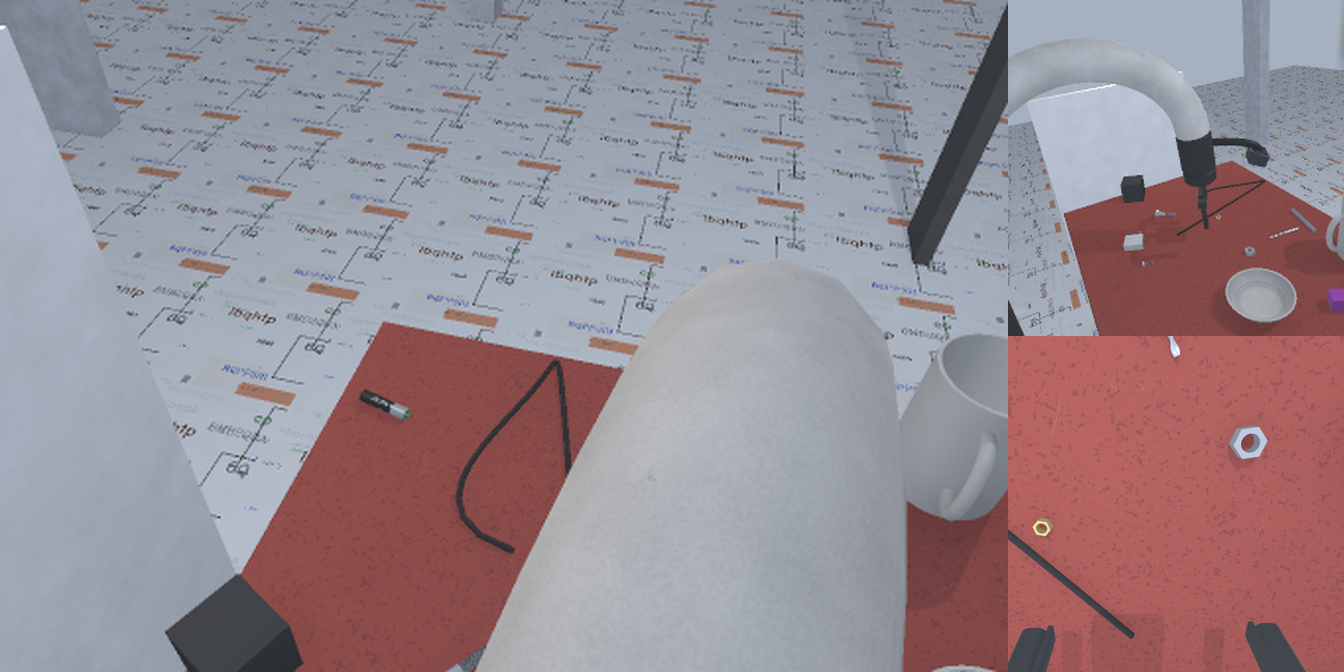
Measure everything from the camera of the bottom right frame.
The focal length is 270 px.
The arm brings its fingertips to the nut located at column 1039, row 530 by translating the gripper 7 cm to the left, 2 cm up and 6 cm forward.
